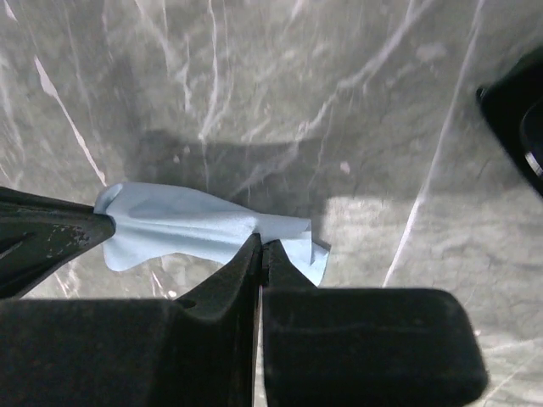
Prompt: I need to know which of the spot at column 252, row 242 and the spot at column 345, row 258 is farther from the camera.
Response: spot at column 345, row 258

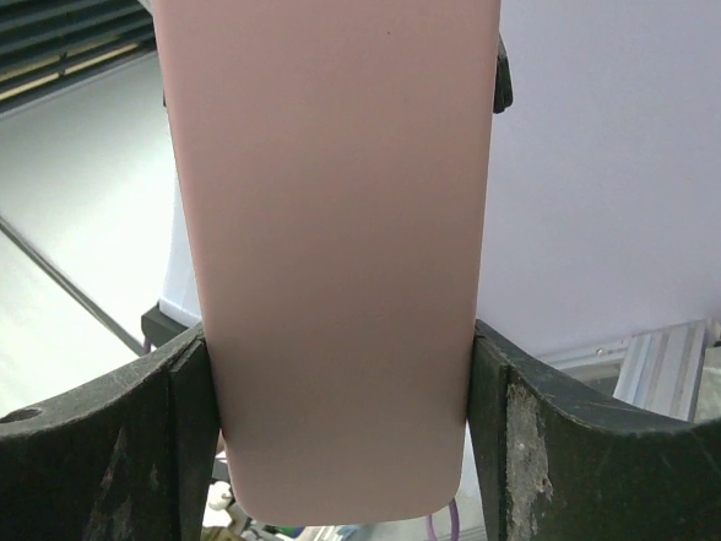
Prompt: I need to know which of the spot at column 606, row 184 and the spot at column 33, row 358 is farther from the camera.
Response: spot at column 33, row 358

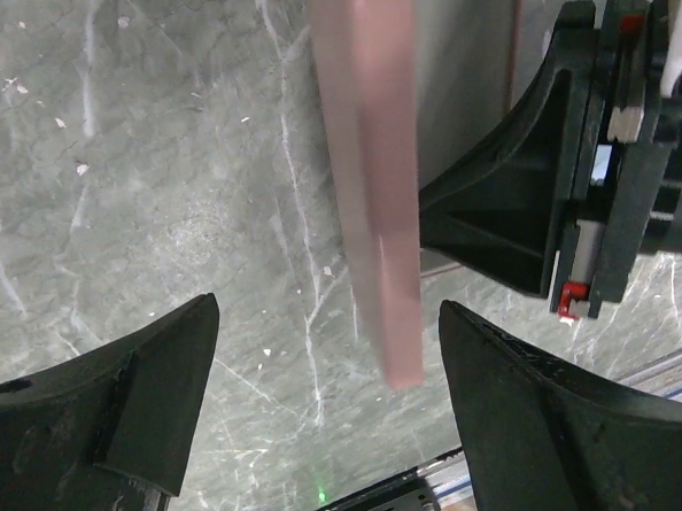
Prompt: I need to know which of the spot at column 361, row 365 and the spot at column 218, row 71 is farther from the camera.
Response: spot at column 361, row 365

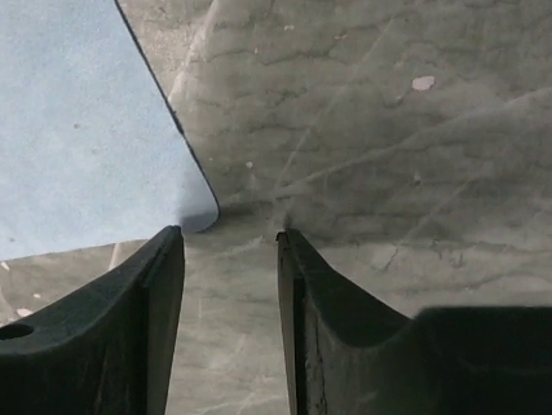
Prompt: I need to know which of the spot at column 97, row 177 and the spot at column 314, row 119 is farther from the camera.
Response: spot at column 97, row 177

